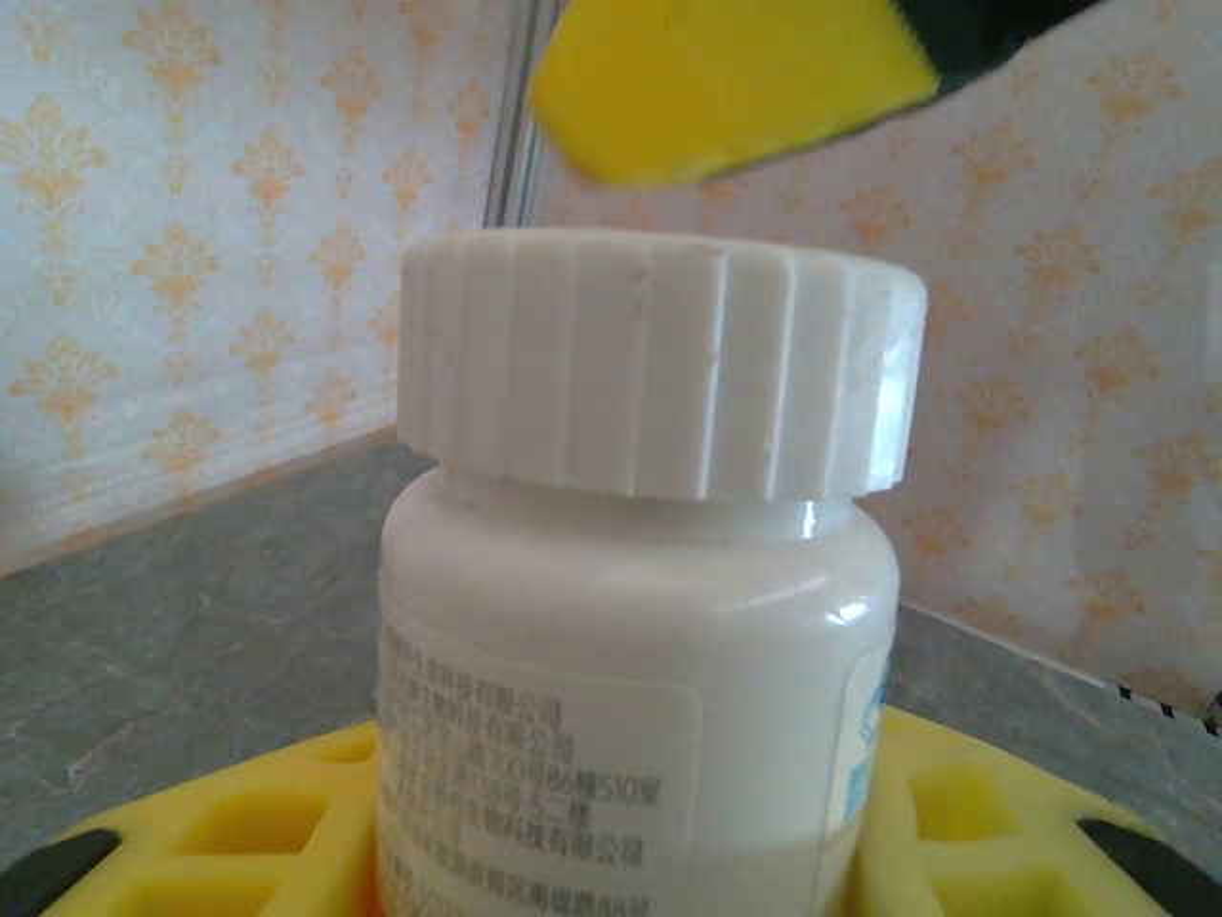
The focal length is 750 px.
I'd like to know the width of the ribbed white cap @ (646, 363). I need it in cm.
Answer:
1.5 cm.
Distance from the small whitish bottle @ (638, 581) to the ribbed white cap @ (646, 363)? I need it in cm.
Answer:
1.3 cm.
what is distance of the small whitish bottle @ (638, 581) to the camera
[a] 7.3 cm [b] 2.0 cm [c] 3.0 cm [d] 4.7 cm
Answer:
d
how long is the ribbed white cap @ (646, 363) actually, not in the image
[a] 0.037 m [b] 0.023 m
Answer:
a
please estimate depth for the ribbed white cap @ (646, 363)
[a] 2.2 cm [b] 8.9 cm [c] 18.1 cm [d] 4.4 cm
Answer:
d
